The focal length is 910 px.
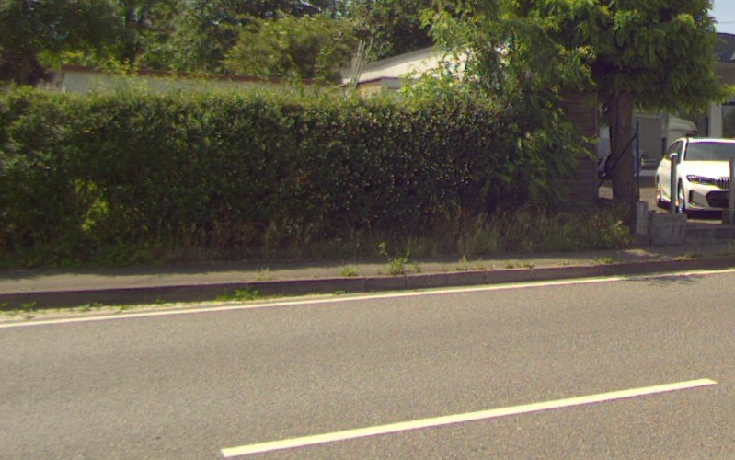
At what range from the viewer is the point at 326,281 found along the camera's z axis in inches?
360

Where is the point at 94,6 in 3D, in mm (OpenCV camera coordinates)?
(-11395, -9241, 41145)

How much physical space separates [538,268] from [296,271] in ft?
8.37

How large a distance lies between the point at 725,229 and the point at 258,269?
22.4ft

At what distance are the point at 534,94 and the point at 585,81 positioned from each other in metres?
0.75

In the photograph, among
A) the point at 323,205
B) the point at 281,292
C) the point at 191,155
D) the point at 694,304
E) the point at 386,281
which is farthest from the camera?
the point at 323,205

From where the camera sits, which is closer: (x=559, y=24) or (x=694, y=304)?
(x=694, y=304)

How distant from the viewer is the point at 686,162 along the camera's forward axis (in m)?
14.9

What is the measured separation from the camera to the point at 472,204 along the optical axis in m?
11.3

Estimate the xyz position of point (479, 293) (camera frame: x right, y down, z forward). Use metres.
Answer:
(1.06, 0.57, 8.56)

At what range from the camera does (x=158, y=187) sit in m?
10.2

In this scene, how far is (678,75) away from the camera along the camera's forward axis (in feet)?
39.4

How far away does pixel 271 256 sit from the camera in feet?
33.3

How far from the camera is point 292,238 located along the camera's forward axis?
34.8 ft

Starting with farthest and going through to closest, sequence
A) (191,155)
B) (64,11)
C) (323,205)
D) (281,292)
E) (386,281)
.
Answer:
(64,11) → (323,205) → (191,155) → (386,281) → (281,292)

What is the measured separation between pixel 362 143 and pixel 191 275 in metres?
2.56

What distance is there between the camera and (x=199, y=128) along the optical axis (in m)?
10.3

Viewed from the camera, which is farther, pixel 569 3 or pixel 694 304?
pixel 569 3

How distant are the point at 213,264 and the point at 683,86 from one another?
7148 mm

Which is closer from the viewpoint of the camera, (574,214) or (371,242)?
(371,242)

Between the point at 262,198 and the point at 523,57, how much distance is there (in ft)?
12.0

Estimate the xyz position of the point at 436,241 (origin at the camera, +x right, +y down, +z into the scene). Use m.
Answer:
(0.84, 0.13, 10.95)

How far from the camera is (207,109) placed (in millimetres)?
10219
